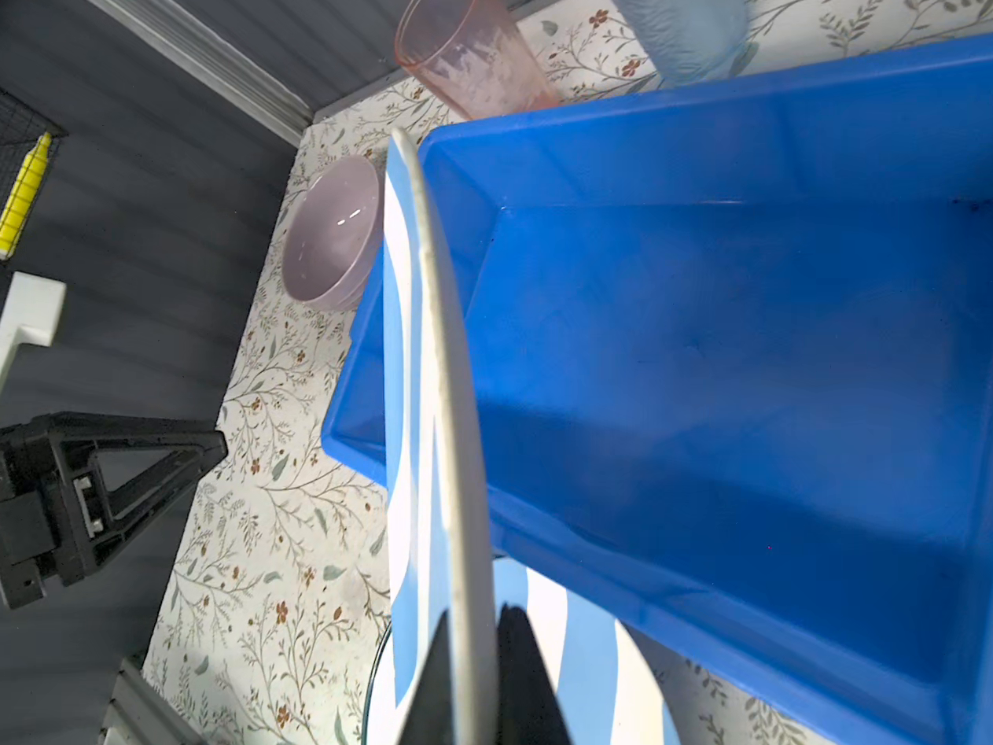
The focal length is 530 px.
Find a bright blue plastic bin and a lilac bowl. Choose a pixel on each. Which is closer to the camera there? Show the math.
Bright blue plastic bin: pixel (799, 280), depth: about 30.1 cm
Lilac bowl: pixel (333, 237), depth: about 59.5 cm
Depths: 30.1 < 59.5
Closer to the camera: bright blue plastic bin
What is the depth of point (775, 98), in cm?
25.1
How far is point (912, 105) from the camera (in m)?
0.228
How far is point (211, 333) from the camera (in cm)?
74.2
